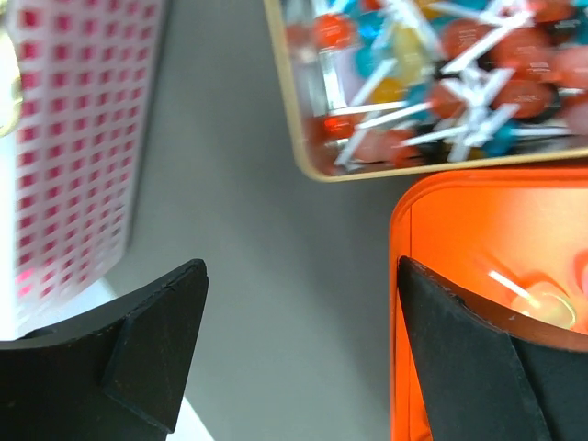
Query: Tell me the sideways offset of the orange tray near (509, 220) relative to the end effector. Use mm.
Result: right: 88mm
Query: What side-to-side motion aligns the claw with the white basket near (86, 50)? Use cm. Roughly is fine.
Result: left: 9cm
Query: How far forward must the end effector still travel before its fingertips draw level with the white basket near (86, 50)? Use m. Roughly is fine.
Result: 0.07m
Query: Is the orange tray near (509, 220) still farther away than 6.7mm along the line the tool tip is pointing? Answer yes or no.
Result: yes
